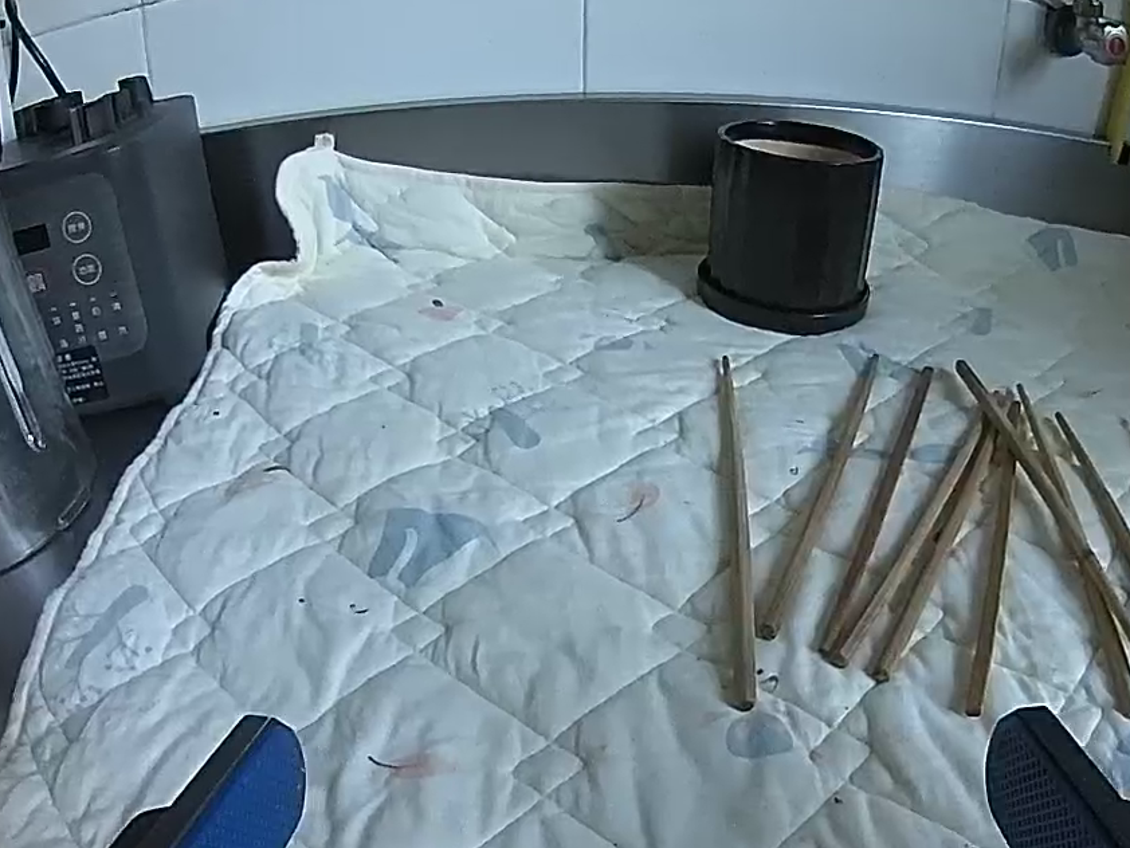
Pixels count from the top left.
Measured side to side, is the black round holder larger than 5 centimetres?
yes
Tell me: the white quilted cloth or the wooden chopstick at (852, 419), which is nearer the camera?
Closer: the white quilted cloth
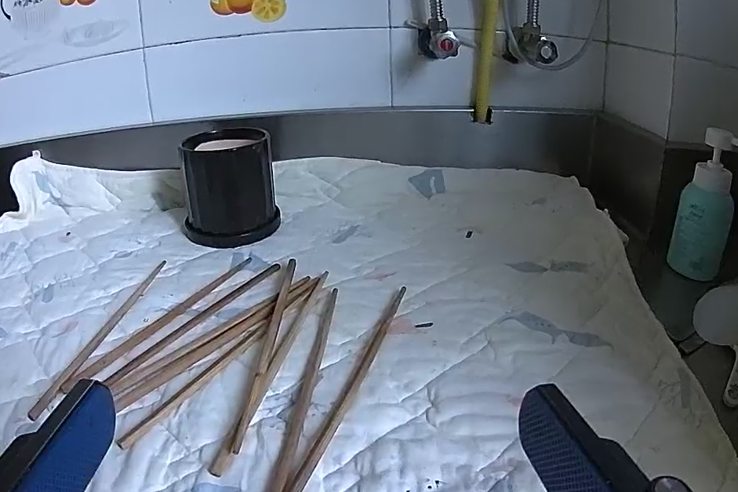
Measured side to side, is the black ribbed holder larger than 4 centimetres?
yes
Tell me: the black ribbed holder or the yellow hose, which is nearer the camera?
Closer: the black ribbed holder
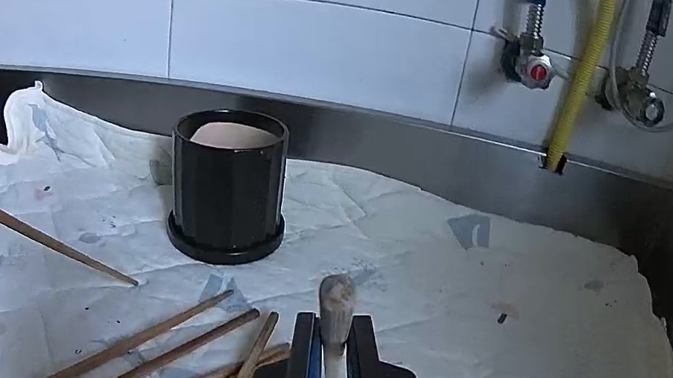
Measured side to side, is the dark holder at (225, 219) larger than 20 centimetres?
no
